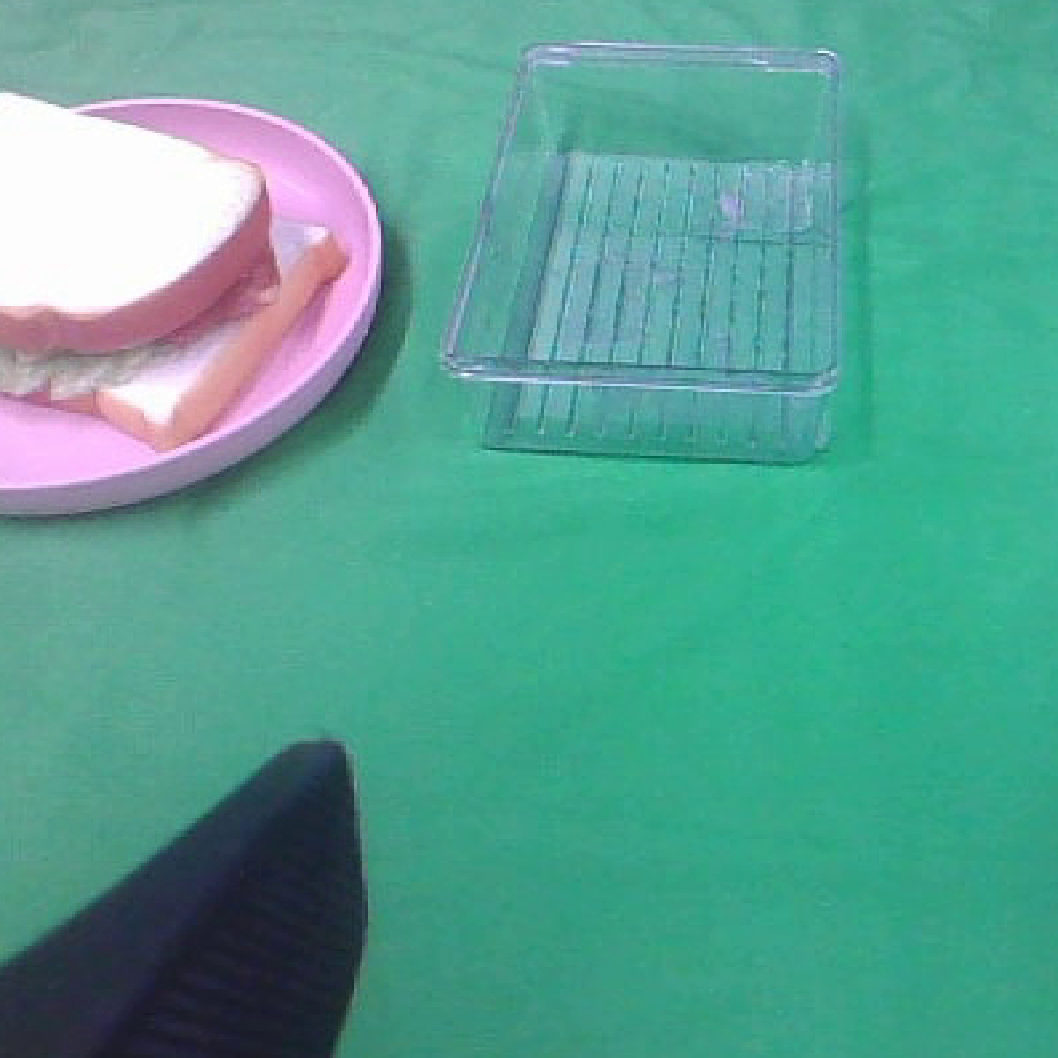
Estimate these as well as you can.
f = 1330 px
true width of the tray seen at (654, 249) (millimetres): 148
the tray seen at (654, 249) vs the sandwich seen at (89, 249) nearer camera: sandwich
the sandwich seen at (89, 249) to the tray seen at (654, 249) dist (millimetres): 206
